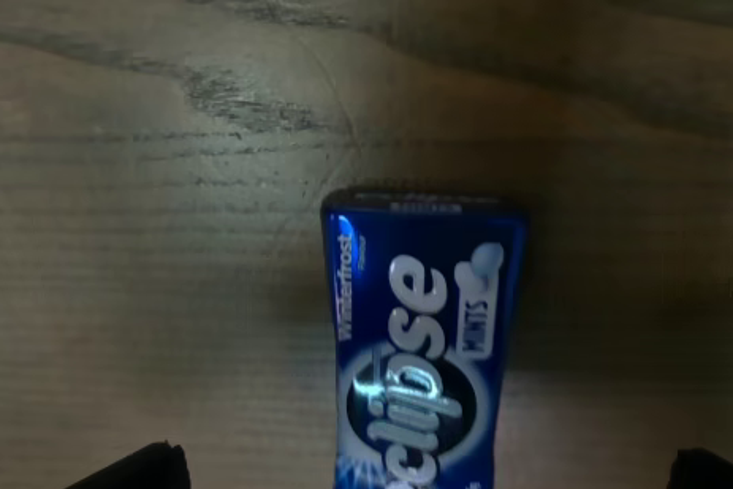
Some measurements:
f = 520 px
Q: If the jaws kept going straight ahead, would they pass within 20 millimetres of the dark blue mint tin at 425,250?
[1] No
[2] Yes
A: [1] No
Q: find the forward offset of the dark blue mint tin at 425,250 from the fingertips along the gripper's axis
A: 0.013 metres
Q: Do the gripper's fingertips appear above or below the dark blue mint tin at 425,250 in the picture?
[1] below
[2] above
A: [1] below
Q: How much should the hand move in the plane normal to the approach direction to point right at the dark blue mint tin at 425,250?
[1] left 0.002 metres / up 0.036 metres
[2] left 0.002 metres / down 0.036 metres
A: [1] left 0.002 metres / up 0.036 metres
